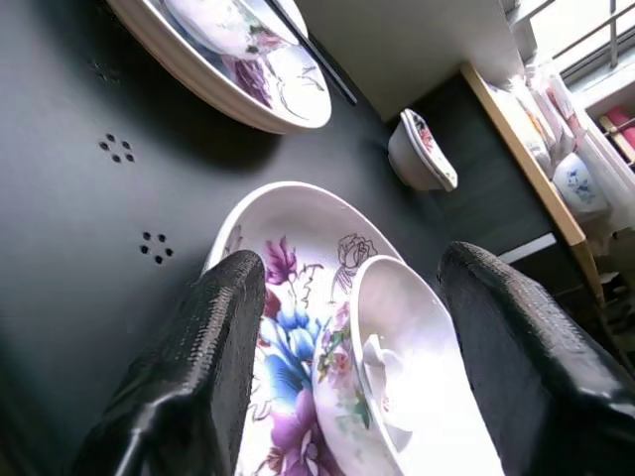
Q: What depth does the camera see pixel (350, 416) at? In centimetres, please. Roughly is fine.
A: approx. 15 cm
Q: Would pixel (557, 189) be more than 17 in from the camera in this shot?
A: yes
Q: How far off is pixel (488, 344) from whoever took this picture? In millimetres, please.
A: approx. 75 mm
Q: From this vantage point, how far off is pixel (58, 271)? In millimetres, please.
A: approx. 132 mm
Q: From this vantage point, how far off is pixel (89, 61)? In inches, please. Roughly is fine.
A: approx. 7 in
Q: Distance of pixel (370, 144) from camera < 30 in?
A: yes
